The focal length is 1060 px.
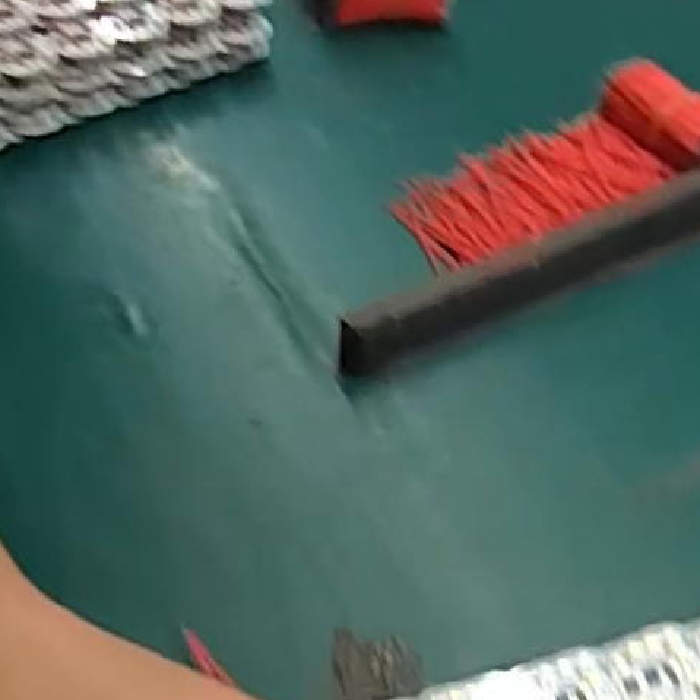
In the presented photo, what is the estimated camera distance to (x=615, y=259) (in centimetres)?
48.3

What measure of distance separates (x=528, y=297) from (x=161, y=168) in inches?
7.72

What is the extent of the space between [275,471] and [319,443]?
21 mm

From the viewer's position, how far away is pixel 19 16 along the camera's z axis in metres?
0.56

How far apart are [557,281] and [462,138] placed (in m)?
0.11

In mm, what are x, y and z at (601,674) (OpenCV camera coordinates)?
(79, 103, 335)

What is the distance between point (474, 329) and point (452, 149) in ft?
0.41

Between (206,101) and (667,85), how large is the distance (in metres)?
0.23

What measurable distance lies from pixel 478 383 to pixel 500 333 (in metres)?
0.03

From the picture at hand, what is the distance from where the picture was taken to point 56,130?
54.5 centimetres

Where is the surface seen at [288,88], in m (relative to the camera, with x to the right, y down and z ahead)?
(-0.034, -0.141, 0.593)

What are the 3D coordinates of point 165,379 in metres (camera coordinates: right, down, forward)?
(-0.075, 0.012, 0.431)

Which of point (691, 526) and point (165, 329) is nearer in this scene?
point (691, 526)

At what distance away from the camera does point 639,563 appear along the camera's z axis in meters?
0.37

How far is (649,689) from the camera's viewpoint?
0.33 meters

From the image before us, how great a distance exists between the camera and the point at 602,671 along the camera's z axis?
336 millimetres

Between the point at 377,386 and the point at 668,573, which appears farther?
the point at 377,386

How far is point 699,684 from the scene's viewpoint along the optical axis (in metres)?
0.34

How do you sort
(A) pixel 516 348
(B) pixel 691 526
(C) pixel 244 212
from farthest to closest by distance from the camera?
(C) pixel 244 212, (A) pixel 516 348, (B) pixel 691 526

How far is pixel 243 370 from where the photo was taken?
0.43 m

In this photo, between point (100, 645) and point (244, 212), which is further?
point (244, 212)

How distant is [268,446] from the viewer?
40.7 cm

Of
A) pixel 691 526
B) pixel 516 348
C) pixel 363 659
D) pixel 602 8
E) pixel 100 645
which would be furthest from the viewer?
pixel 602 8
